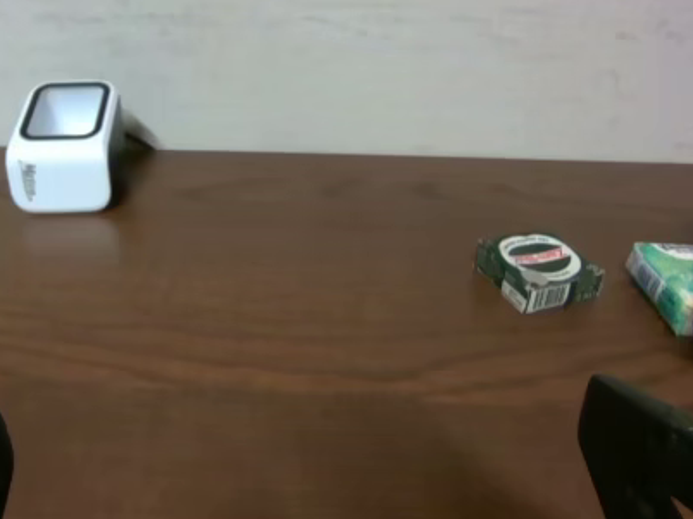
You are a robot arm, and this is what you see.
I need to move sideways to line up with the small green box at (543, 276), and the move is eighteen centimetres to the right.
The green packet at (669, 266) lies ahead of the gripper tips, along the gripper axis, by twenty-seven centimetres.
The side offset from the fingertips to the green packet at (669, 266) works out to twenty-six centimetres to the right.
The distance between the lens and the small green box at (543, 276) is thirty-eight centimetres.
